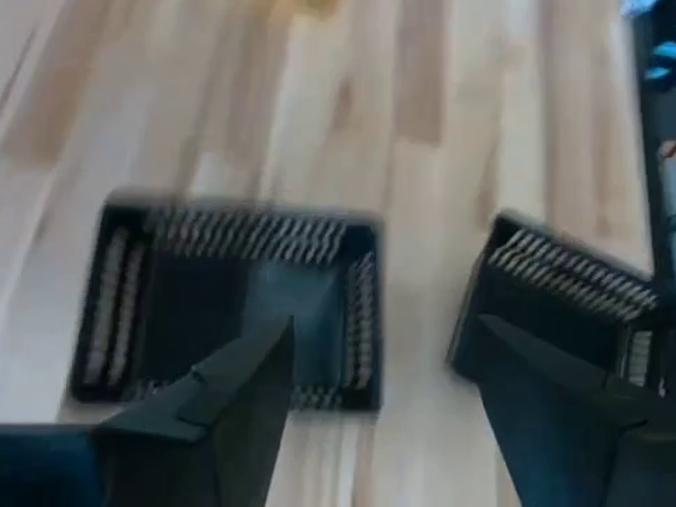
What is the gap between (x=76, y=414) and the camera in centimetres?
26.4

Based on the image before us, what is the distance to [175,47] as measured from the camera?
34.5 centimetres

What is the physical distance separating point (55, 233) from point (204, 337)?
0.116 metres

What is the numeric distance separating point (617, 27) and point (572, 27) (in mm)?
51

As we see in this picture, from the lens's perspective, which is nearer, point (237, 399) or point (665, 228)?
point (237, 399)

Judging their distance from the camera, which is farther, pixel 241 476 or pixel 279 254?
pixel 279 254

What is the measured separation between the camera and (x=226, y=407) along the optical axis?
0.062m

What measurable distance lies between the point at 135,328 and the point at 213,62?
0.204 metres

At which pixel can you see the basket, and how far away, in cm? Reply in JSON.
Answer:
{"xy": [228, 304], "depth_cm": 29.5}

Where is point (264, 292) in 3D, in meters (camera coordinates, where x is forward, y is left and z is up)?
(0.300, 0.048, -0.025)

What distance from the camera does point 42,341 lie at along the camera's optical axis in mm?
272

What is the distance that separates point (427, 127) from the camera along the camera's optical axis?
360 millimetres

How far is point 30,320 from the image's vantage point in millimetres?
275

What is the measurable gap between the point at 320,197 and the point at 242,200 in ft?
0.177

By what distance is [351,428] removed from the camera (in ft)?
0.934

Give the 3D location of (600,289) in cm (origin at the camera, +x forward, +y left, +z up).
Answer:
(31.1, -18.3, -2.5)

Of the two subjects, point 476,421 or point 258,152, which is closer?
point 476,421

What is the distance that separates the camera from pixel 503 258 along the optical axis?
0.315 meters
